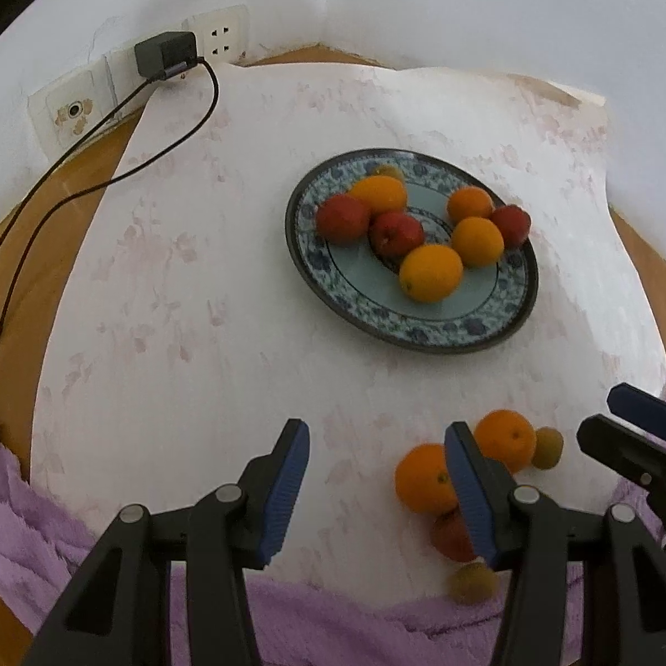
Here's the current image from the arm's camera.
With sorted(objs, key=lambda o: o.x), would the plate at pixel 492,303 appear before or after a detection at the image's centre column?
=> After
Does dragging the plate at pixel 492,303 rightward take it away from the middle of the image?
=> Yes
